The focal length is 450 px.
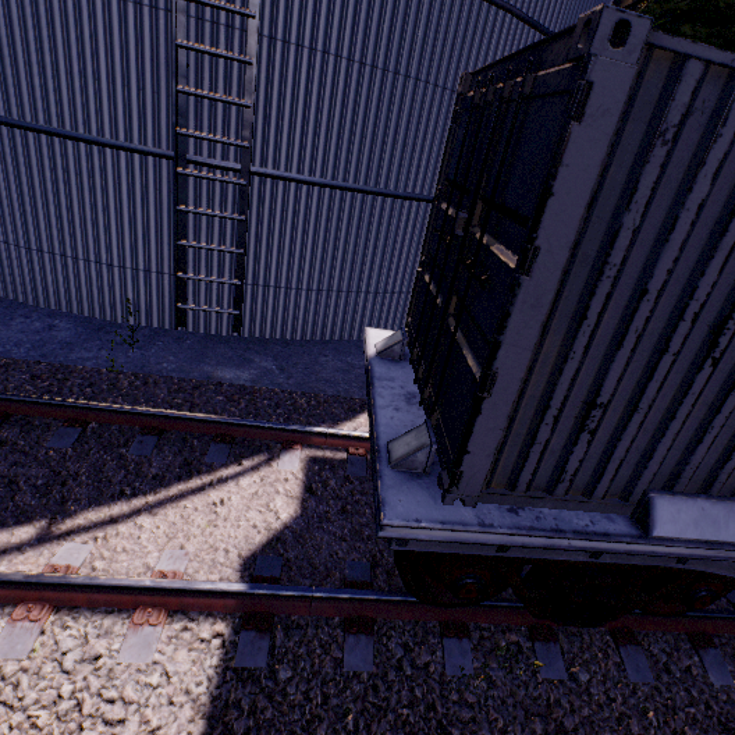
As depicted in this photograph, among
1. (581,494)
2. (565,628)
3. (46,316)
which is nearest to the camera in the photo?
(581,494)

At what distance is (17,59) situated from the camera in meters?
6.06

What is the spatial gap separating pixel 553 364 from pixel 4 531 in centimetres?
448

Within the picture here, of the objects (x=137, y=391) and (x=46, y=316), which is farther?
(x=46, y=316)

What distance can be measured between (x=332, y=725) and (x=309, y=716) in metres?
0.16

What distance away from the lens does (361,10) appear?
6028mm

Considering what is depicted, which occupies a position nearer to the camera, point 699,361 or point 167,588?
point 699,361

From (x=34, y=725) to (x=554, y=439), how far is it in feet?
11.8

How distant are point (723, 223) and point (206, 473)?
4765mm

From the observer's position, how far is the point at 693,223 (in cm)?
211

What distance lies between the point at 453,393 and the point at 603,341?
1.05 meters

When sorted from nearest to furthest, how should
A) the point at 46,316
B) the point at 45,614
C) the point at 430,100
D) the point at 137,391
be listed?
the point at 45,614
the point at 137,391
the point at 430,100
the point at 46,316

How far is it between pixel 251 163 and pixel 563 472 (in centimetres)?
616

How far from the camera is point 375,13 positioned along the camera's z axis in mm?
6100

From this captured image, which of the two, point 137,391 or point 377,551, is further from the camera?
point 137,391

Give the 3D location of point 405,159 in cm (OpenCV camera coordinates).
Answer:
(66, -351, 730)

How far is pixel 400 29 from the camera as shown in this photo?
6.31 meters

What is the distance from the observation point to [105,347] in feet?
22.9

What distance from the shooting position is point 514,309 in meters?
2.24

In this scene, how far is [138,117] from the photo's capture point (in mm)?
6290

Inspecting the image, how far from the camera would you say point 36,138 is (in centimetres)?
651

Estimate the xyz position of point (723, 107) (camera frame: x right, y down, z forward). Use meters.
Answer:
(1.61, -1.17, 1.86)

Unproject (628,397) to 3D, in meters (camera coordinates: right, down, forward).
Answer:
(1.59, 0.18, 2.63)
